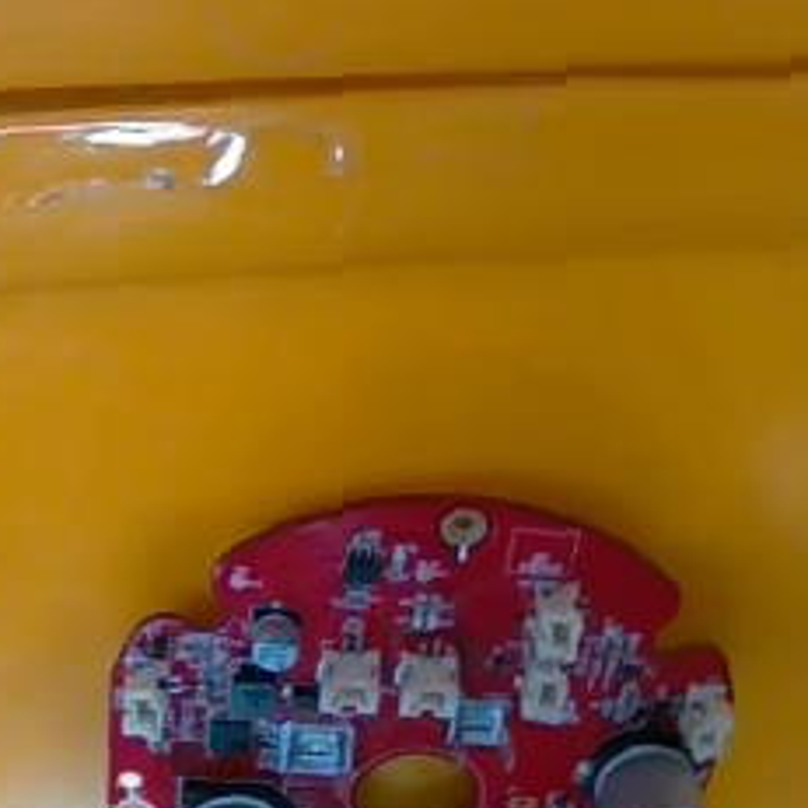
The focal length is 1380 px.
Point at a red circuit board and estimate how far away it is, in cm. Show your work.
Position in the image: (519, 652)
Edge pixels: (113, 727), (729, 727)
Size in the image = 729 − 113 = 616 px
True size ≈ 8.8 cm
Distance from the camera = focal length × true size ÷ size in the image = 1380 × 8.8 ÷ 616 = 19.7 cm
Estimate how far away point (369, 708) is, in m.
0.192
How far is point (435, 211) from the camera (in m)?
0.120
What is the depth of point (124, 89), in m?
0.113
